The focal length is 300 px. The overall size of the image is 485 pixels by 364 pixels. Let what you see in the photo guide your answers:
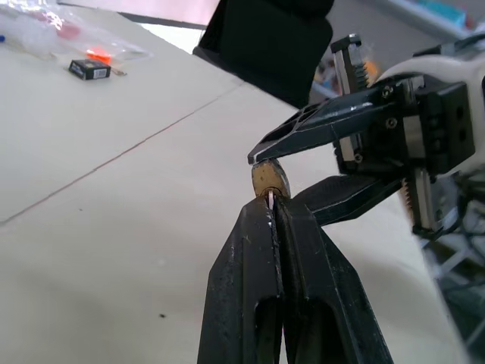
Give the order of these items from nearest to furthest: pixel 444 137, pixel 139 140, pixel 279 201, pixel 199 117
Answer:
1. pixel 279 201
2. pixel 444 137
3. pixel 139 140
4. pixel 199 117

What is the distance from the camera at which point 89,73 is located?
1.281 ft

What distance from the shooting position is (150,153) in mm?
321

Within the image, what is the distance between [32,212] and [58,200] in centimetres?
2.0

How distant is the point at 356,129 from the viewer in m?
0.119

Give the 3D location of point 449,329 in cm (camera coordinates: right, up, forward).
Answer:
(21.0, -14.8, 29.8)

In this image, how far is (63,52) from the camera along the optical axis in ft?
1.384

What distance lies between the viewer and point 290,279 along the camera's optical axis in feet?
0.211

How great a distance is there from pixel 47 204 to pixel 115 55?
1.196 feet

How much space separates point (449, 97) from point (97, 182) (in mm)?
251

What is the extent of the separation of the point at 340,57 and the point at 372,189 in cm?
6.6

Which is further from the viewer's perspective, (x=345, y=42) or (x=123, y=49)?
(x=123, y=49)

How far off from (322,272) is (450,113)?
10.0 centimetres

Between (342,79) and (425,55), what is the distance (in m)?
0.048

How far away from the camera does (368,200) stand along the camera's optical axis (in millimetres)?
132

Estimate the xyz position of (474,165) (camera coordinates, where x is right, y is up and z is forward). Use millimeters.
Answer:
(104, 8, 132)

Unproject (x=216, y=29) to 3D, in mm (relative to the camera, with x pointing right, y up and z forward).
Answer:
(-89, 543, 1038)

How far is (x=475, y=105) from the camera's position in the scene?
123 mm

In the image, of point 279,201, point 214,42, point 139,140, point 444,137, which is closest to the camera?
point 279,201

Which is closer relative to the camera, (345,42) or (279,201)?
(279,201)

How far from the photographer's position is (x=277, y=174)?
3.95 inches

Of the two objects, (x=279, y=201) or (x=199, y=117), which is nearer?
(x=279, y=201)

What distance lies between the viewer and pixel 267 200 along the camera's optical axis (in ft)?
0.304
